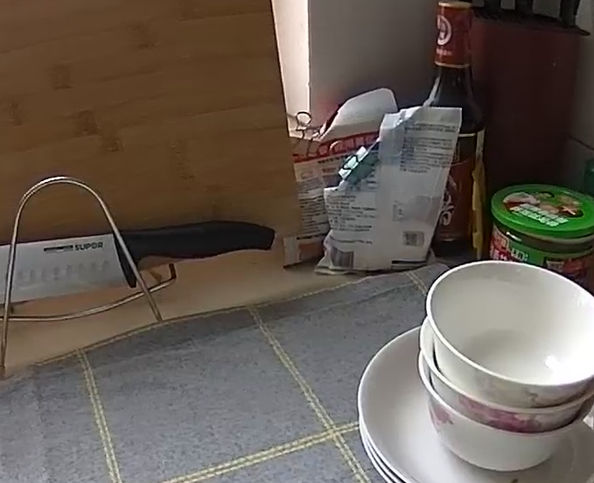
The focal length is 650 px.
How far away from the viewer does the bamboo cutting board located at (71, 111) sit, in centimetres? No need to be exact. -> I'd estimate 48 centimetres.
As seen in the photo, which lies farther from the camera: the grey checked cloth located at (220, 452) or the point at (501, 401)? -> It's the grey checked cloth located at (220, 452).
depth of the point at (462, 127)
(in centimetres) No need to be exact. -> I'd say 57 centimetres.
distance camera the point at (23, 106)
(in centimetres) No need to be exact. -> The camera is 47 centimetres from the point at (23, 106).
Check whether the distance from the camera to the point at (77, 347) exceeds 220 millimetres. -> yep
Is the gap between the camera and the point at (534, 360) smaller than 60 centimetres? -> yep
